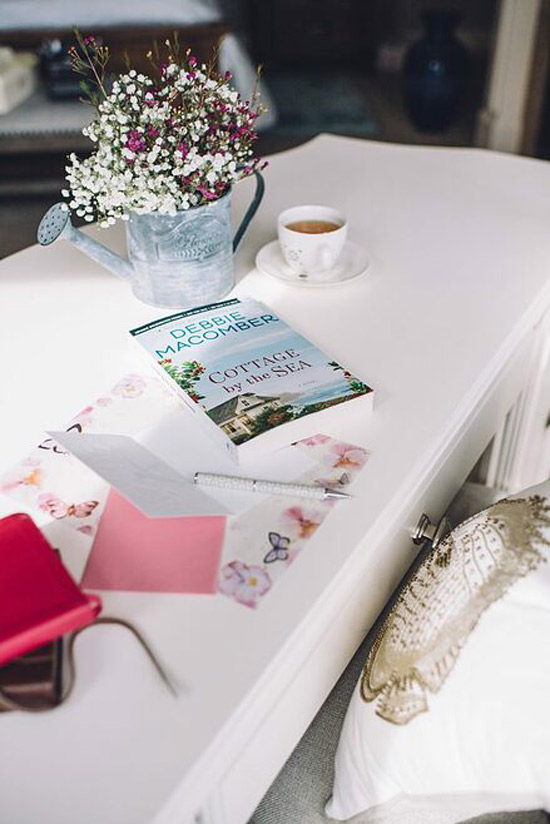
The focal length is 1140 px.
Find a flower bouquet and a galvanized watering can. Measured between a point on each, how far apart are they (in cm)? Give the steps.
Flower bouquet: at (162, 173), depth ≈ 103.8 cm
Galvanized watering can: at (167, 250), depth ≈ 108.9 cm
Offset in the image plane ≈ 6.3 cm
Depth offset = 108.9 − 103.8 = 5.1 cm
Distance = √(offset in the image plane² + depth offset²) = √(6.3² + 5.1²) = 8.1 cm
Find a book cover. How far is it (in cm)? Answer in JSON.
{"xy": [246, 370], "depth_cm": 100.6}
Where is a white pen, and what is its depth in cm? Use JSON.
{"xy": [269, 486], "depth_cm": 89.5}
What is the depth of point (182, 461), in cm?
93.0
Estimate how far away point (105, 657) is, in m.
0.79
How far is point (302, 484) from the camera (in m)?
0.90
